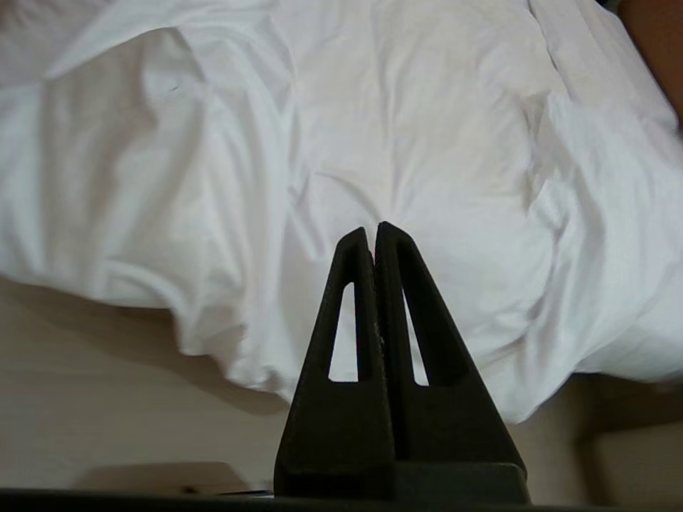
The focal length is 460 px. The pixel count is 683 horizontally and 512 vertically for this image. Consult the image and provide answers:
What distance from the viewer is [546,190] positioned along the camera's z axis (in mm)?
857

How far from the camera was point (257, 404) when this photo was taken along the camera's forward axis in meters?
1.013

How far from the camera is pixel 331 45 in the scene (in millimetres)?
697

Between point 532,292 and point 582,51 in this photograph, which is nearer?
point 532,292

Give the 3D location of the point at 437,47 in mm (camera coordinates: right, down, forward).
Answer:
(189, -411, 918)

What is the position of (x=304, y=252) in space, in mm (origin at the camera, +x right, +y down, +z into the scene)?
(-46, -4, 573)

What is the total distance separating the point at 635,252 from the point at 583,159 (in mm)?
205

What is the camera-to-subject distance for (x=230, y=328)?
546mm

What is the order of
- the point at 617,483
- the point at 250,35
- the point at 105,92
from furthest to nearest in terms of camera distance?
the point at 617,483
the point at 250,35
the point at 105,92

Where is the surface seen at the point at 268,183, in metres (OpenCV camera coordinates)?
(-0.087, -0.086, 0.547)

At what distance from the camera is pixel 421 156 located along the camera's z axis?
71.6 centimetres

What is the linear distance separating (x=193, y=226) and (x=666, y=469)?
1.567 meters

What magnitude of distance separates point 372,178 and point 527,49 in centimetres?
87.9

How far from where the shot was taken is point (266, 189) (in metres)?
0.549

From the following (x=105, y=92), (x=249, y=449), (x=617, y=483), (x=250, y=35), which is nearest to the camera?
(x=105, y=92)

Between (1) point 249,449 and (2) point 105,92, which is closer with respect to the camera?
(2) point 105,92

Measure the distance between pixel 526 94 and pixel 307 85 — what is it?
2.194ft

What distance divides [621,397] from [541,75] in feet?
3.673

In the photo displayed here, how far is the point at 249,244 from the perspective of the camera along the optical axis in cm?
52.3

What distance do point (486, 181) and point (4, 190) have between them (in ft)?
2.229

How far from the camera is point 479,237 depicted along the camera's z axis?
29.58 inches

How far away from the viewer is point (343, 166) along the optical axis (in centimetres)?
60.4
